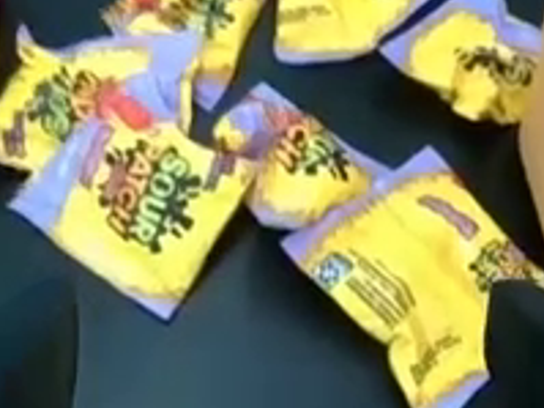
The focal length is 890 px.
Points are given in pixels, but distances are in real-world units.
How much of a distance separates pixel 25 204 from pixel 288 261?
0.333 ft

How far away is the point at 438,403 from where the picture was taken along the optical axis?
0.970 feet

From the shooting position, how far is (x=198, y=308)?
316mm

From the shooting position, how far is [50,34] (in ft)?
1.269

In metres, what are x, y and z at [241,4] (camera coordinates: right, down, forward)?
(-0.014, -0.088, 0.387)

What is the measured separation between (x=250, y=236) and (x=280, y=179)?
0.093 ft

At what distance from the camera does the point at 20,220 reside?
33.1 cm

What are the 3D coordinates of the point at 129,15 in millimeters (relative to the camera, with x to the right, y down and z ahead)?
(-62, -81, 376)

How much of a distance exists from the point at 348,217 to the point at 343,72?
90 mm

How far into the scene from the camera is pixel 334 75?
38.4 cm

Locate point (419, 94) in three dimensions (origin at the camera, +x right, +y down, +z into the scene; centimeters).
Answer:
(6.2, -4.7, 38.0)

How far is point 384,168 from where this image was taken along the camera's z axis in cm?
35.3

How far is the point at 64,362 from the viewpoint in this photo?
3.74 inches

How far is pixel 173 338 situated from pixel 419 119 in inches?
5.53

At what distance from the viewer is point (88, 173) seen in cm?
32.6

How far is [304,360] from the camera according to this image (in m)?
0.309
